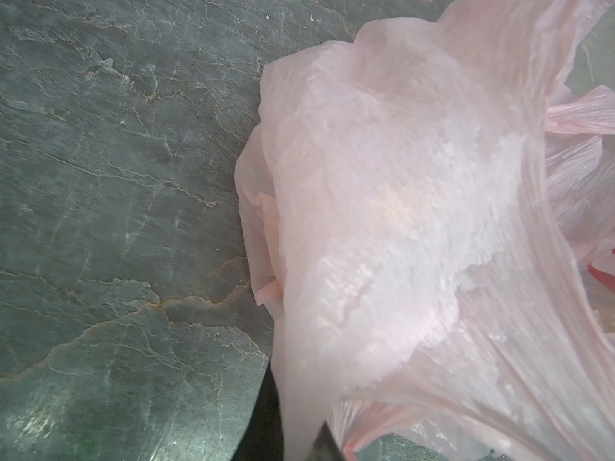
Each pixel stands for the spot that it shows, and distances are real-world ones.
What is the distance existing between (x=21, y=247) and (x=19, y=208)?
0.78 inches

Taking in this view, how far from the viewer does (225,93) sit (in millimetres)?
196

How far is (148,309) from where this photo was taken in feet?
0.47

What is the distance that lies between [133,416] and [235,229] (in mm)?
111

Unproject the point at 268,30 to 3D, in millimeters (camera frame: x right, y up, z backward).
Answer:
(-36, 173, -230)

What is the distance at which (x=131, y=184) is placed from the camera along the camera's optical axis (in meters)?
0.15

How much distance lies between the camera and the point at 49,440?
0.12 metres

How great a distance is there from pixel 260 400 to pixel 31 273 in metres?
0.14

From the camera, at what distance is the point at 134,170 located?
0.505 ft

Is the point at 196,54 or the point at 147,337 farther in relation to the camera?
the point at 196,54

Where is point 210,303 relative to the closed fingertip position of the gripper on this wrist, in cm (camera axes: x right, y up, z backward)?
(-5.4, 0.4, -6.5)

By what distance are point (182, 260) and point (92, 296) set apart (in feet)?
0.16

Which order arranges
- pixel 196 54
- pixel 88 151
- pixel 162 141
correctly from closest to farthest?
pixel 88 151 < pixel 162 141 < pixel 196 54

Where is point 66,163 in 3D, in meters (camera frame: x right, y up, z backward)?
(-0.140, 0.036, -0.137)

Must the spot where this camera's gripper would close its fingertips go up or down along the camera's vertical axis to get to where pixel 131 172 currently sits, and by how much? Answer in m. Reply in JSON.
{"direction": "up", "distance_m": 0.081}

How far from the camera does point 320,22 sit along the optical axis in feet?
0.87

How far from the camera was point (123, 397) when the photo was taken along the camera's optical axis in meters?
0.13

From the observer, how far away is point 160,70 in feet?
0.57

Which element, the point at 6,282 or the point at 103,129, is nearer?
the point at 6,282

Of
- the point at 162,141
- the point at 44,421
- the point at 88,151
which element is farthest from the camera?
the point at 162,141

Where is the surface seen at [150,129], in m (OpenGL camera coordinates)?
(-0.106, 0.064, -0.164)

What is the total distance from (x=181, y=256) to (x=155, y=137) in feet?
0.25

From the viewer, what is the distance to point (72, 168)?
0.454 ft

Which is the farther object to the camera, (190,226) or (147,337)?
(190,226)

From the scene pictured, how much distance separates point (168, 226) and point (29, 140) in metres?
0.09

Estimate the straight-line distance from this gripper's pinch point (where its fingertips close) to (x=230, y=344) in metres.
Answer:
0.08
